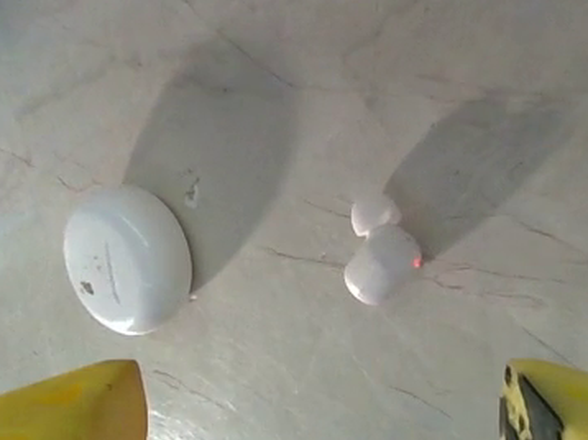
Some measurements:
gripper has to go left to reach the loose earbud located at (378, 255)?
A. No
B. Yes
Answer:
A.
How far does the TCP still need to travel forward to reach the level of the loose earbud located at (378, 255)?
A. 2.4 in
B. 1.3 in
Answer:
A.
